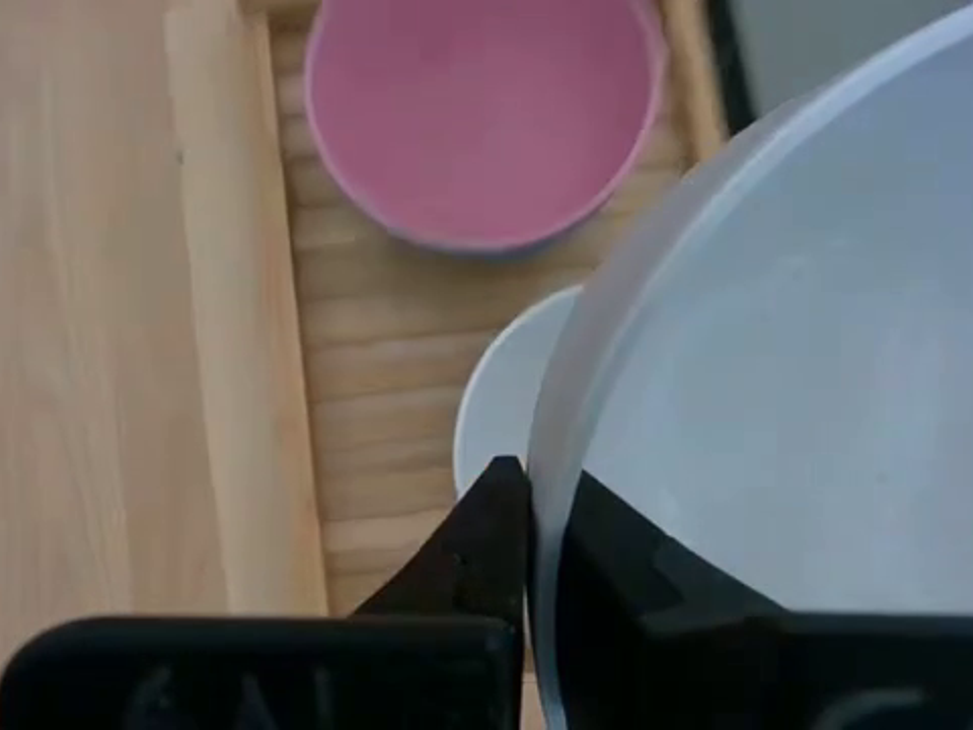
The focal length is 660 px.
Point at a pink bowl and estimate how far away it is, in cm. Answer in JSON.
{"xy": [481, 100], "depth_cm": 31.9}
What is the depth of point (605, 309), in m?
0.091
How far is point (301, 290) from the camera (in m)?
0.354
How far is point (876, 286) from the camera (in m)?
0.120
